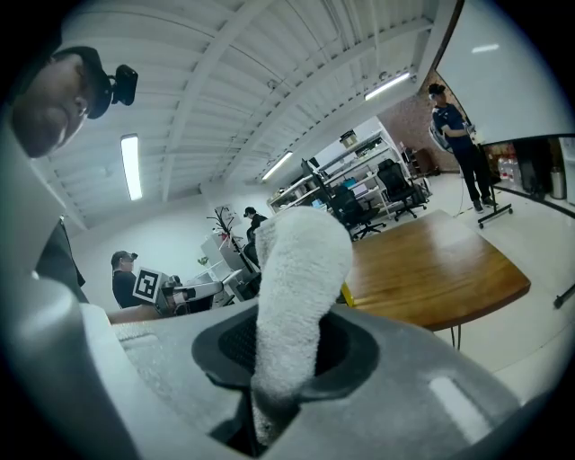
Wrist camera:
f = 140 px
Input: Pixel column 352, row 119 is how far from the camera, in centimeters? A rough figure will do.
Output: 288 cm
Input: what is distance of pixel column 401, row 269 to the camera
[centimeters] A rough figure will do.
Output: 37 cm
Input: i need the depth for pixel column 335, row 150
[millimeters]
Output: 4310 mm
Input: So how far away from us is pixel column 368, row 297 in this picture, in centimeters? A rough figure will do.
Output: 36 cm
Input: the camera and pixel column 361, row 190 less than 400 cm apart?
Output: yes
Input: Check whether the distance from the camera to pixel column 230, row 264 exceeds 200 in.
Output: no
